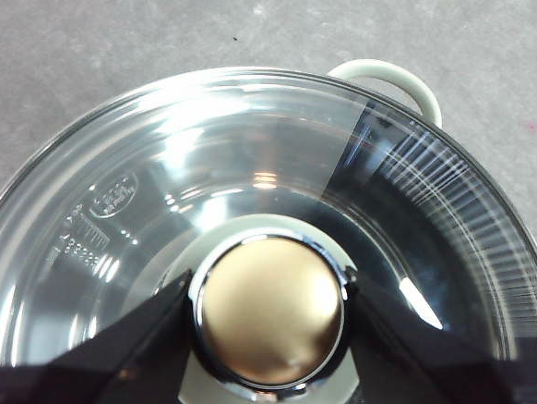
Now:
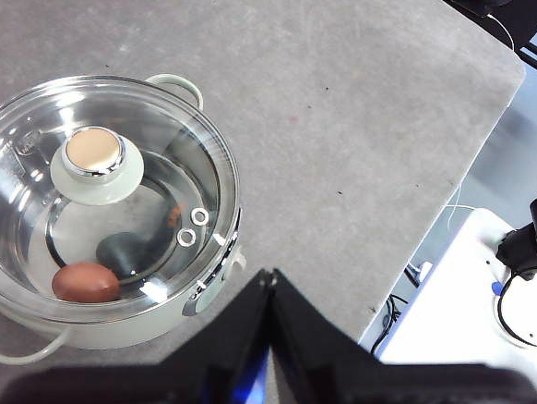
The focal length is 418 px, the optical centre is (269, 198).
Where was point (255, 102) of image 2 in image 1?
[465, 96]
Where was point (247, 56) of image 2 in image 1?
[448, 19]
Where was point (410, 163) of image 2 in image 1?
out of view
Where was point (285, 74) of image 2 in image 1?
[512, 48]
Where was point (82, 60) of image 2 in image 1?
[199, 30]
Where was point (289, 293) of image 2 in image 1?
on the gripper
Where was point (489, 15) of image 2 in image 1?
out of view
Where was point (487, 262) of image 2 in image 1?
out of view
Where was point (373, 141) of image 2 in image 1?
out of view
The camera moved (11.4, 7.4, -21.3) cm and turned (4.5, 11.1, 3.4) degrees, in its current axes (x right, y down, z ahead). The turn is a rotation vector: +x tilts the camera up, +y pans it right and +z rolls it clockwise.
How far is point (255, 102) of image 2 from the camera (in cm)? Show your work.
Match in image 1: (465, 96)
Lens distortion: small
With the camera's turn undone = (465, 96) rotated by (-4.5, -11.1, -3.4) degrees = (366, 128)
Parallax in x = 366 - 255 = 111 px
Pixels from centre = 366 - 269 = 97 px
Depth = (focal length * move right - pixels from centre * move ahead) / parallax = (418 * 11.4 - 97 * (-21.3)) / 111 = (4765.2 - (-2066.1)) / 111 = 6831.3 / 111 = 61.5 cm
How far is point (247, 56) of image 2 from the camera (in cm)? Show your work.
Match in image 1: (448, 19)
Lens distortion: small
With the camera's turn undone = (448, 19) rotated by (-4.5, -11.1, -3.4) degrees = (346, 59)
Parallax in x = 346 - 247 = 99 px
Pixels from centre = 346 - 269 = 77 px
Depth = (focal length * move right - pixels from centre * move ahead) / parallax = (418 * 11.4 - 77 * (-21.3)) / 99 = (4765.2 - (-1640.1)) / 99 = 6405.3 / 99 = 64.7 cm
